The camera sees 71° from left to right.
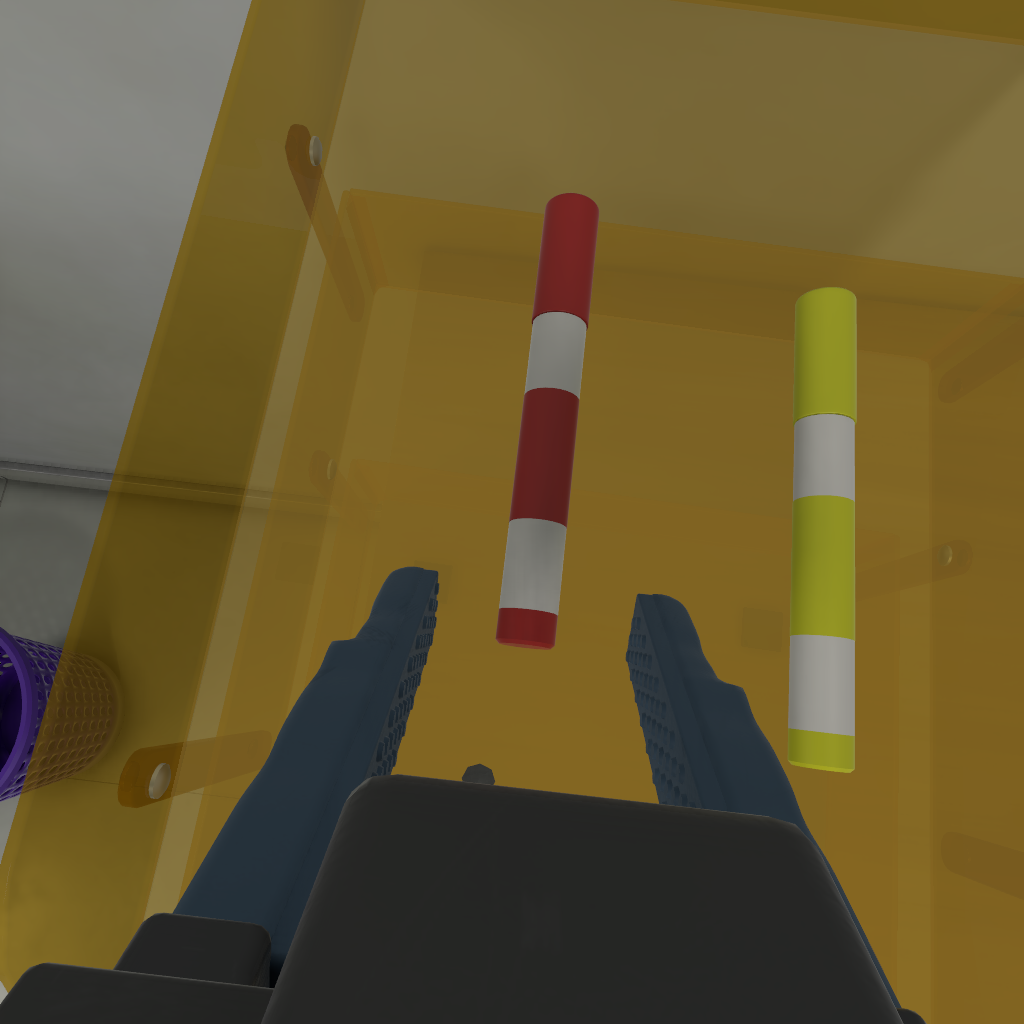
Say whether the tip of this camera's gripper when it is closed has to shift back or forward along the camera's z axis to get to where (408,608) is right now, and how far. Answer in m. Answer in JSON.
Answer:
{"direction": "back", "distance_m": 0.023}

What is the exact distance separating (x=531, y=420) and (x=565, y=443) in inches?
0.46

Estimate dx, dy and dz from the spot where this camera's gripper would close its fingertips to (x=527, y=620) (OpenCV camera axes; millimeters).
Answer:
(-1, 4, 19)

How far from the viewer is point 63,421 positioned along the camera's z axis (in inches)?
34.70

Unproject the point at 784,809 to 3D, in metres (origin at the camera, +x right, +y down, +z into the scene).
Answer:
(0.037, 0.040, 0.097)

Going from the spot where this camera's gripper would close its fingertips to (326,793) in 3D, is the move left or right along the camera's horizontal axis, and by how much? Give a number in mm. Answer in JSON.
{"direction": "left", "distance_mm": 28}

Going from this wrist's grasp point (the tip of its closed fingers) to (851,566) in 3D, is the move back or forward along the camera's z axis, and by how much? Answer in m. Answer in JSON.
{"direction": "forward", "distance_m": 0.026}

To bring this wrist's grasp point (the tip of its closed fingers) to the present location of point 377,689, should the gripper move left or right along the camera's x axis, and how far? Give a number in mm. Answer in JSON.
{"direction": "left", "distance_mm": 27}

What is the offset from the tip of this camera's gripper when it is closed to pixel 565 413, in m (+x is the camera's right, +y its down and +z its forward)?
(0.010, -0.051, 0.034)

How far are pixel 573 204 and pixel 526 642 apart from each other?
13.0 centimetres

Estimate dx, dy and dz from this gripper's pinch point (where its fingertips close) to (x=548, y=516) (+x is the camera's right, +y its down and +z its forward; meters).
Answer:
(0.005, -0.022, 0.026)

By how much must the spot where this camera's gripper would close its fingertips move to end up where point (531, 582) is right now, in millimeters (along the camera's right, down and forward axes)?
(0, -5, 22)

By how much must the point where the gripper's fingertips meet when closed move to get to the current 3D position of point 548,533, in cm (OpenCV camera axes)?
(0.5, -1.8, 2.5)

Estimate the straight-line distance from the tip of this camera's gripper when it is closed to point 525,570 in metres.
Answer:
0.024

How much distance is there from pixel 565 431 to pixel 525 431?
0.011 meters

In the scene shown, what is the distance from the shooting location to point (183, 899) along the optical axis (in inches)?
2.92

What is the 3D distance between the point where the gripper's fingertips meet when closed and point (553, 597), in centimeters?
2.4

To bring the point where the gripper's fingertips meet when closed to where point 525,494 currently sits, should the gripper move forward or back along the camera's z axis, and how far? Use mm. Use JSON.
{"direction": "forward", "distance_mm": 29}

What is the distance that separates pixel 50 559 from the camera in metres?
1.154

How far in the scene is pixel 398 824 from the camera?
1.71 inches
